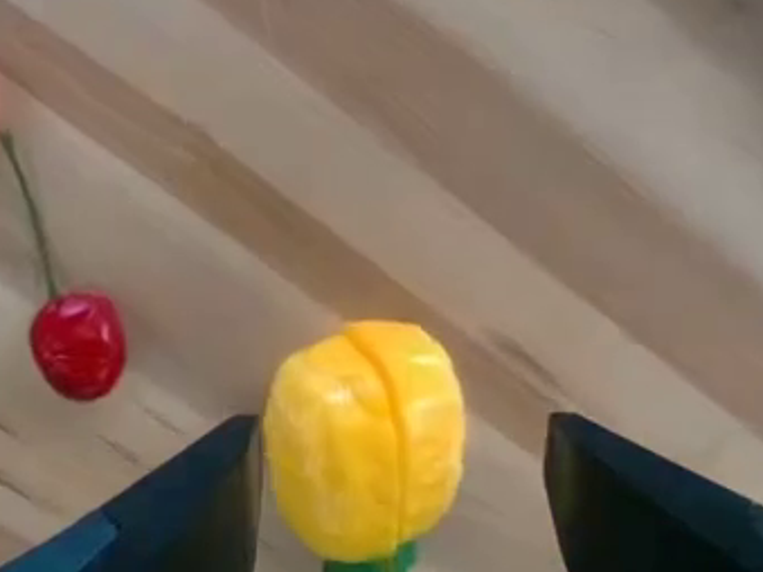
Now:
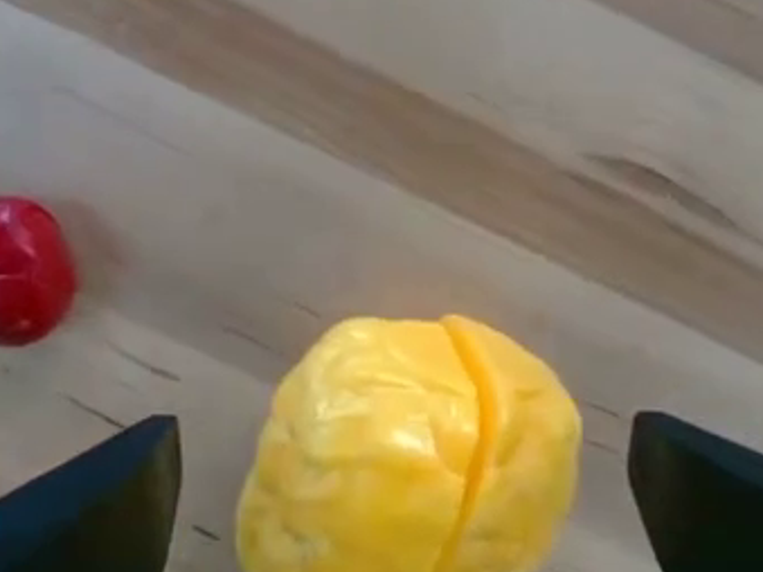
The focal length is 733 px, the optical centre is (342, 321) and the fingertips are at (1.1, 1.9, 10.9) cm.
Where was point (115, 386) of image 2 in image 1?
[134, 430]
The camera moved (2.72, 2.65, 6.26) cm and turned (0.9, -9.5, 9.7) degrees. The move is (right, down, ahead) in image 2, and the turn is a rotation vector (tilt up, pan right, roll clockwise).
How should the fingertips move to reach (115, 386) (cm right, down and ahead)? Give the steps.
In image 1: (134, 430)
Lens distortion: small
Without the rotation = (134, 430) rotated by (-0.9, 9.5, -9.7) degrees = (281, 461)
Disparity in x = 281 - 115 = 166 px
Pixels from centre = 281 - 342 = -61 px
Depth = (focal length * move right - pixels from centre * move ahead) / disparity = (733 * 2.72 - (-61) * 6.26) / 166 = (1993.76 - (-381.86)) / 166 = 2375.62 / 166 = 14.3 cm
Right of the camera = (x - centre x) * depth / focal length = (115 - 342) * 14.3 / 733 = -4.4 cm
Down from the camera = (y - centre y) * depth / focal length = (386 - 321) * 14.3 / 733 = 1.3 cm
From the fingertips = (right, down, depth) - fingertips = (-4.4, 1.3, 14.3) - (1.1, 1.9, 10.9) = (-5.5, -0.6, 3.4) cm
Between the fingers? no
